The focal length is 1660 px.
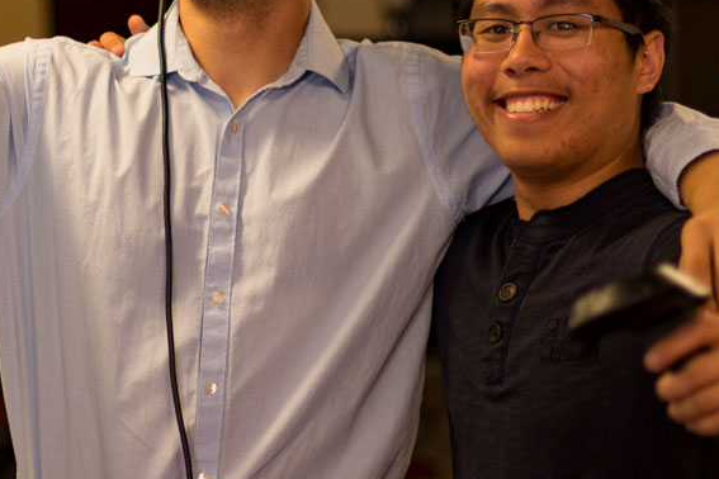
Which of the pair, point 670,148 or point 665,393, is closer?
point 665,393

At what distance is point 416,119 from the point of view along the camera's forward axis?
1888 mm

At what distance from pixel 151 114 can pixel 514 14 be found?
16.2 inches

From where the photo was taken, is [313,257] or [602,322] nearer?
[602,322]

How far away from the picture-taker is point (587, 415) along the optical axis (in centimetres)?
161

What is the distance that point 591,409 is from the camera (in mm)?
1608

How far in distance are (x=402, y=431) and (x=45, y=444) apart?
1.30 feet

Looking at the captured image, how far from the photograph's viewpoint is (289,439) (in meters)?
1.78

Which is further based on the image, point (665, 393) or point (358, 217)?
point (358, 217)

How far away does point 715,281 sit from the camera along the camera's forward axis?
147cm

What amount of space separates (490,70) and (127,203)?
408 mm

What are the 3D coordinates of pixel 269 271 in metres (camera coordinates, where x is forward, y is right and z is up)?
(1.77, -0.10, -0.03)

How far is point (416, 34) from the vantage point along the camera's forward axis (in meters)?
5.21

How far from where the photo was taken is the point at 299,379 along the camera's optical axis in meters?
1.79

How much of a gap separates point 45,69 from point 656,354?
0.81 meters

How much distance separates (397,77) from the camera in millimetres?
1913

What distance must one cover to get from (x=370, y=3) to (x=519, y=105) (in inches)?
155

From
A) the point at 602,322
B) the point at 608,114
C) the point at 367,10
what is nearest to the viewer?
the point at 602,322

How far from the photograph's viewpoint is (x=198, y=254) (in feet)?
5.83

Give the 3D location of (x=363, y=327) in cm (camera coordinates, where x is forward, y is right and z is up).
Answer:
(180, 0, -9)

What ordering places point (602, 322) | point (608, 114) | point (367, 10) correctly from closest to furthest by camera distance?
point (602, 322) → point (608, 114) → point (367, 10)

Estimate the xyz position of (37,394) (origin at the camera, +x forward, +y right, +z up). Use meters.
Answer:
(1.80, -0.35, -0.17)

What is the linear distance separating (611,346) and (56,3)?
356 cm
